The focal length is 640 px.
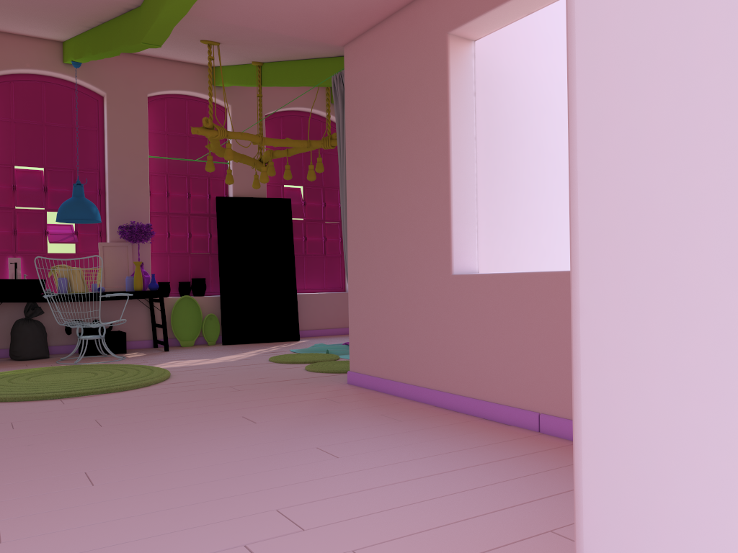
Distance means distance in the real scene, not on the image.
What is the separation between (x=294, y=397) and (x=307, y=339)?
498cm

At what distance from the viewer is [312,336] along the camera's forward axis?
10354mm

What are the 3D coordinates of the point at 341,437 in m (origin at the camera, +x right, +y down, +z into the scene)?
(-0.16, 0.88, 3.65)

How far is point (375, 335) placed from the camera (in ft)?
17.0

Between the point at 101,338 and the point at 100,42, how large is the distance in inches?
133

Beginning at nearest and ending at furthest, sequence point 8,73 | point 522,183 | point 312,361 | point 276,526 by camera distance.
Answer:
point 276,526 < point 522,183 < point 312,361 < point 8,73

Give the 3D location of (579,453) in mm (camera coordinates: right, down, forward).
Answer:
(233, 188, 707)

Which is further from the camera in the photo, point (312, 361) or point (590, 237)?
point (312, 361)

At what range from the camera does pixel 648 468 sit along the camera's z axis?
0.63 m

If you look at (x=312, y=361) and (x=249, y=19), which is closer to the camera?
(x=249, y=19)

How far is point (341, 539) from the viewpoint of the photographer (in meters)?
2.21

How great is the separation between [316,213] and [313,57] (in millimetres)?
4219

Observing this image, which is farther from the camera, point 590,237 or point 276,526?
point 276,526

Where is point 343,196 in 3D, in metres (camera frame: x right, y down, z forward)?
(-0.22, -0.76, 5.62)

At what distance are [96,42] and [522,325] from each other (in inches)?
199

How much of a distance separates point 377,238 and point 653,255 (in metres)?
4.53

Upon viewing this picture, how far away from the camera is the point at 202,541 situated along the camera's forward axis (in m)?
2.21

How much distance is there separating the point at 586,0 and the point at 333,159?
34.0 feet

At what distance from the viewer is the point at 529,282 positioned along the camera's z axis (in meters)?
3.74

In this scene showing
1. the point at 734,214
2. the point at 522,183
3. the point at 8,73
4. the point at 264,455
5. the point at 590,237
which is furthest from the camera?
the point at 8,73

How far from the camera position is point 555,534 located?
2.22 m

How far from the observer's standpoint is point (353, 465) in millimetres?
3088

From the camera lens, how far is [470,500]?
8.46ft
